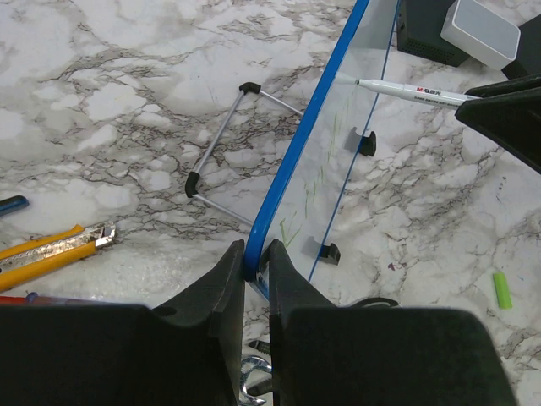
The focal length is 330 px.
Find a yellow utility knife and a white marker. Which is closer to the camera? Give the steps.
Yellow utility knife: pixel (30, 260), depth: about 27.6 cm
White marker: pixel (416, 93), depth: about 21.4 cm
Compare the depths: 21.4 < 27.6
Closer: white marker
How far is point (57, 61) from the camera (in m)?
0.34
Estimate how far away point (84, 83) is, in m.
0.34
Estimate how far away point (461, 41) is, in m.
0.45
